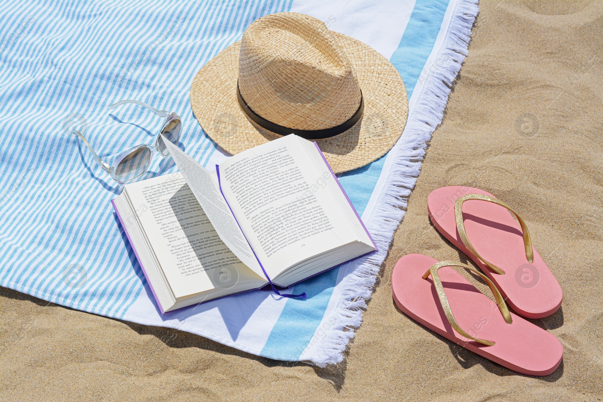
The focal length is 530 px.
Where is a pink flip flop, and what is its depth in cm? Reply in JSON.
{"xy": [472, 316], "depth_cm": 63.9}
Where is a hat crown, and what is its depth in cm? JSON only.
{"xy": [296, 73], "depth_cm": 67.4}
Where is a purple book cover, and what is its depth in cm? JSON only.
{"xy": [265, 286], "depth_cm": 64.7}
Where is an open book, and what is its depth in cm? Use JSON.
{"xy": [240, 223], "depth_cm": 63.3}
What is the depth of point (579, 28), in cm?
94.1
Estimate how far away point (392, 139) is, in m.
0.77
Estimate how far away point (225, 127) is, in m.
0.76
